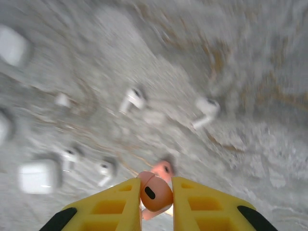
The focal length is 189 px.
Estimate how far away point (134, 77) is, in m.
0.211
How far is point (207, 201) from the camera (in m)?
0.072
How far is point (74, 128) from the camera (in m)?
0.242
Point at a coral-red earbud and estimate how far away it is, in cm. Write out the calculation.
Pixel: (156, 194)
Endpoints: (152, 173), (159, 213)
Apparent size = sqrt((159 - 152)**2 + (213 - 173)**2) = 41 px
Physical size ~ 2.0 cm
Depth = focal length * physical size / apparent size = 189 * 2.0 / 41 = 9.2 cm
